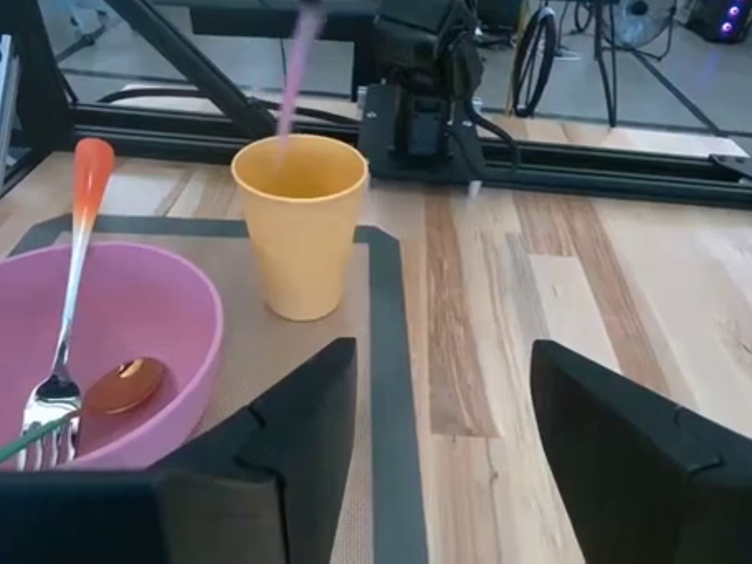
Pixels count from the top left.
What's the forward offset of the orange handle @ <73, 291> from the fingertips along the tool axis?
16.7cm
How far is the yellow cup @ <299, 227> from the end of the gripper fingers?
20.8cm
Estimate how much forward motion is left before the fingertips draw even with the spoon @ <118, 384>.
15.8cm
Side of the spoon @ <118, 384> with respect to the end effector: left or right?
left
Is the orange handle @ <73, 291> to the gripper's left or to its right?
left
